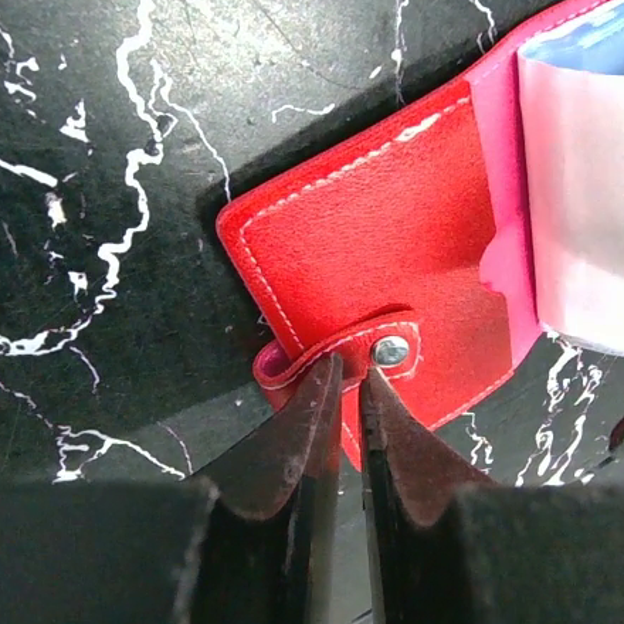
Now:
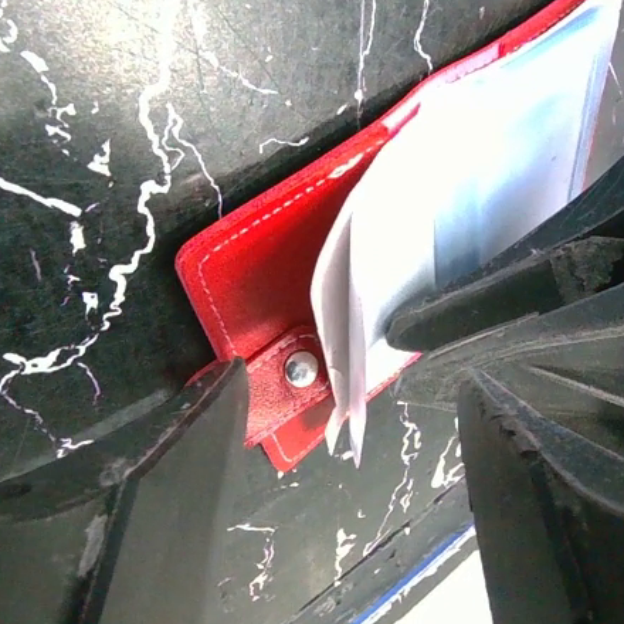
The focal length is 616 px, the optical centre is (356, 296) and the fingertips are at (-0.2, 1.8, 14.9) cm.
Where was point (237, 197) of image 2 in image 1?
[248, 172]
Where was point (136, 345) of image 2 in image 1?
[138, 332]
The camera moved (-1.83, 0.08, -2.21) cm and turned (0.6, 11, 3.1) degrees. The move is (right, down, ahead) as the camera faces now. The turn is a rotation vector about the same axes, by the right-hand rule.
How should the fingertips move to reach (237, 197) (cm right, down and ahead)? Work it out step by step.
In image 1: (248, 172)
Lens distortion: small
With the camera's turn undone = (248, 172) rotated by (-0.6, -11, -3.1) degrees = (114, 182)
Disparity in x = 114 − 237 = -123 px
Pixels from centre = 114 − 356 = -242 px
Depth = (focal length × move right − pixels from centre × move ahead) / disparity = (616 × (-1.83) − (-242) × (-2.21)) / (-123) = (-1127.28 − 534.82) / (-123) = -1662.1 / (-123) = 13.5 cm
Right of the camera = (x − centre x) × depth / focal length = (237 − 356) × 13.5 / 616 = -2.6 cm
Down from the camera = (y − centre y) × depth / focal length = (197 − 296) × 13.5 / 616 = -2.2 cm
Offset = (right, down, depth) − fingertips = (-2.6, -2.2, 13.5) − (-0.2, 1.8, 14.9) = (-2.4, -4.0, -1.4) cm
If I closed now, would that point be between the fingertips? no
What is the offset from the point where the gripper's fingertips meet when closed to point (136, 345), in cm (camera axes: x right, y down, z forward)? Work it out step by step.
In image 1: (138, 332)
Lens distortion: small
With the camera's turn undone = (138, 332) rotated by (-0.6, -11, -3.1) degrees = (-4, 358)
Disparity in x = -4 − 136 = -140 px
Pixels from centre = -4 − 356 = -360 px
Depth = (focal length × move right − pixels from centre × move ahead) / disparity = (616 × (-1.83) − (-360) × (-2.21)) / (-140) = (-1127.28 − 795.6) / (-140) = -1922.88 / (-140) = 13.7 cm
Right of the camera = (x − centre x) × depth / focal length = (136 − 356) × 13.7 / 616 = -4.9 cm
Down from the camera = (y − centre y) × depth / focal length = (345 − 296) × 13.7 / 616 = 1.1 cm
Offset = (right, down, depth) − fingertips = (-4.9, 1.1, 13.7) − (-0.2, 1.8, 14.9) = (-4.7, -0.7, -1.2) cm
If I closed now, would that point be between the fingertips? maybe
